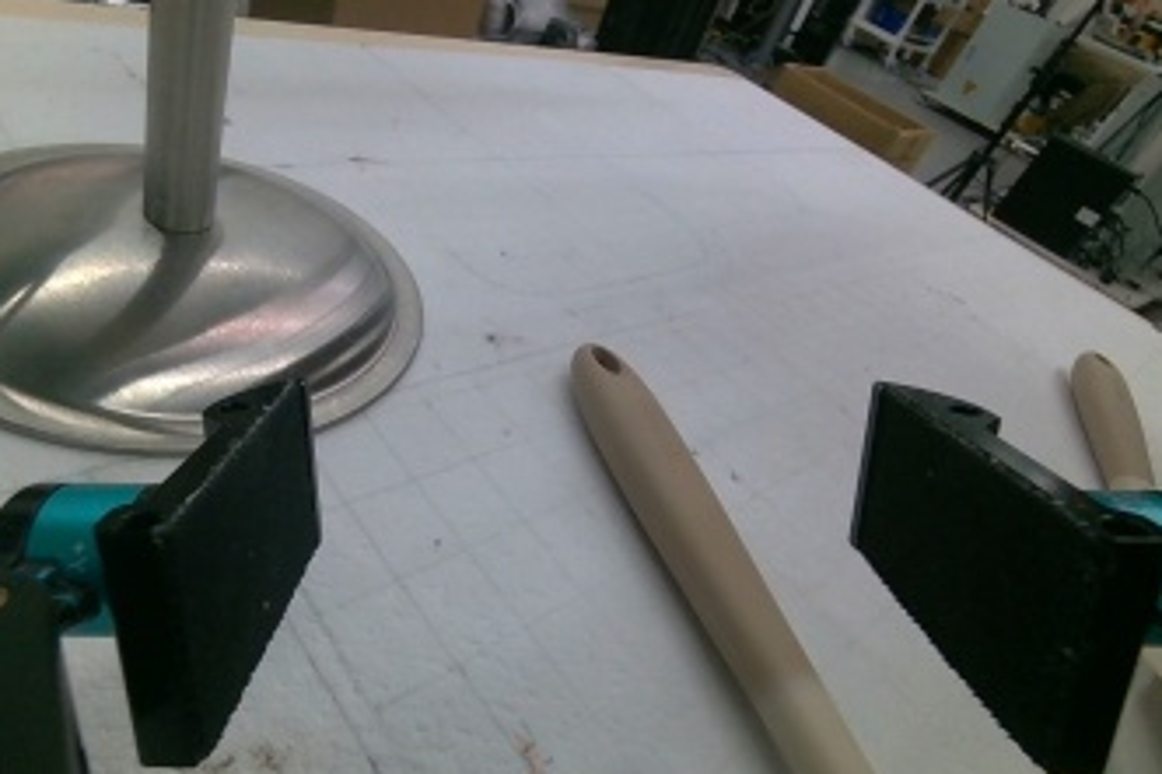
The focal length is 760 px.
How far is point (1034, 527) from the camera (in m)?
0.07
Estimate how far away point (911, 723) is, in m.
0.19
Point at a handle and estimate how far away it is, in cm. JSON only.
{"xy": [635, 436], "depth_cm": 22.0}
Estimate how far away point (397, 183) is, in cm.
32.9
